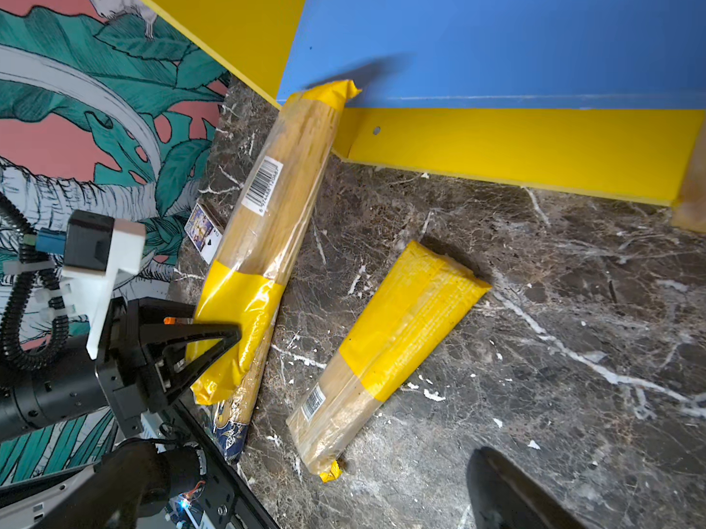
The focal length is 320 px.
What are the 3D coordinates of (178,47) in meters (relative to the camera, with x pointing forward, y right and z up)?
(0.582, -0.330, 0.383)

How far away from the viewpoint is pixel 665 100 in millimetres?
176

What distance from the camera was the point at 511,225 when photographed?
333mm

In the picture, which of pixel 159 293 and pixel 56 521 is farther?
pixel 159 293

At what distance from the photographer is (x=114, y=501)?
69 mm

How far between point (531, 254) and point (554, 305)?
0.045 meters

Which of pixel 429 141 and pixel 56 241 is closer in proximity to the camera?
pixel 56 241

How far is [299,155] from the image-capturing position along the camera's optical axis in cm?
23.5

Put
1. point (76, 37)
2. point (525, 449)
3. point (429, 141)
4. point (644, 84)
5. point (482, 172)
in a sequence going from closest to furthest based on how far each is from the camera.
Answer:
point (644, 84), point (525, 449), point (482, 172), point (429, 141), point (76, 37)

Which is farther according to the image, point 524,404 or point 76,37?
point 76,37

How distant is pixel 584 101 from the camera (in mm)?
192

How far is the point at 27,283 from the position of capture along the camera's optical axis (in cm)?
18.0

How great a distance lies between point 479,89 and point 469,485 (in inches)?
8.06

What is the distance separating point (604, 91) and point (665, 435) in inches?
8.92

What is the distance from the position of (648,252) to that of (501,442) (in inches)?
7.15

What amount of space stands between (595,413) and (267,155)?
31.3 centimetres

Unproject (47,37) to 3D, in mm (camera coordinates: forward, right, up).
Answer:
(429, -454, 315)

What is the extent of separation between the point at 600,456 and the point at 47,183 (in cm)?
75.9

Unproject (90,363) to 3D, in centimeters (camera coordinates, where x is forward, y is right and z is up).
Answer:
(20.8, -19.1, -6.7)

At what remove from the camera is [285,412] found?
16.82 inches

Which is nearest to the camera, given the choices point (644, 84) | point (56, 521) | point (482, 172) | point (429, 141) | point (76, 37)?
point (56, 521)

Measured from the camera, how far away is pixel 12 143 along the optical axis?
1.386 feet

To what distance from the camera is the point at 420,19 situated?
24.8 cm
